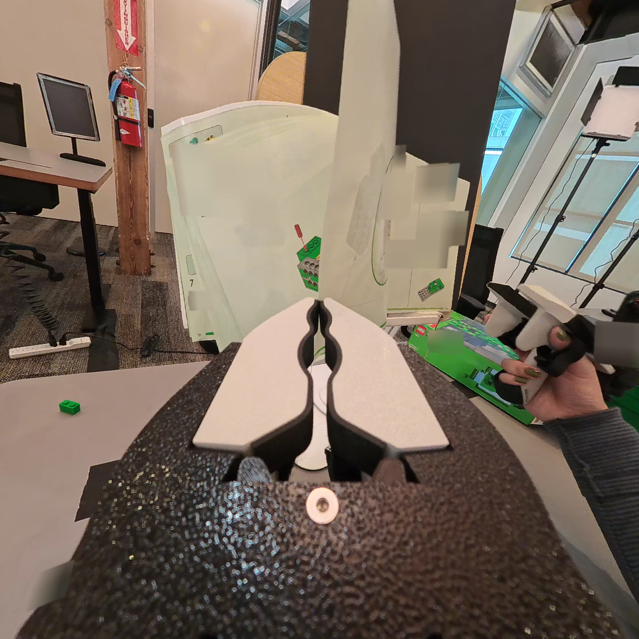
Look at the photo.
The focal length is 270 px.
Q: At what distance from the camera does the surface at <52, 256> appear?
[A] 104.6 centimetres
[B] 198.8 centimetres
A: B
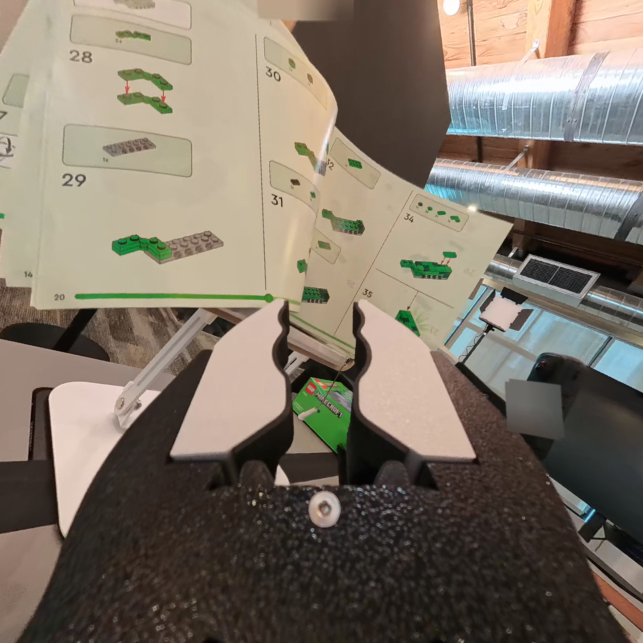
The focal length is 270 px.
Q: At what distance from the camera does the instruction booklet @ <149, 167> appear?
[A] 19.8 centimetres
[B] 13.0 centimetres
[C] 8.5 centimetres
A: B
